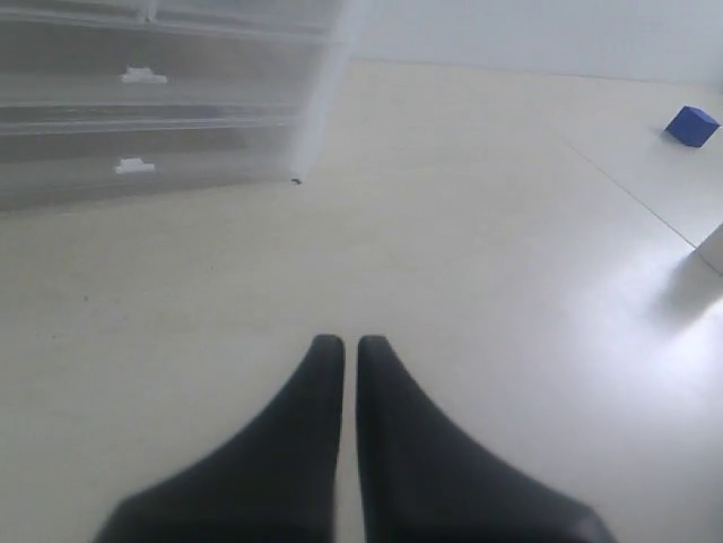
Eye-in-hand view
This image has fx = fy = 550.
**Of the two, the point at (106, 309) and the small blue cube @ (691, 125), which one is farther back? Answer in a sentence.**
It's the small blue cube @ (691, 125).

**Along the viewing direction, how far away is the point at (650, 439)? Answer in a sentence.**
It's about 46.0 cm away.

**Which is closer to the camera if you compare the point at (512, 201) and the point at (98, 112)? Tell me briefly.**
Should be the point at (98, 112).

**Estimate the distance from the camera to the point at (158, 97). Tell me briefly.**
39.5 cm or so.

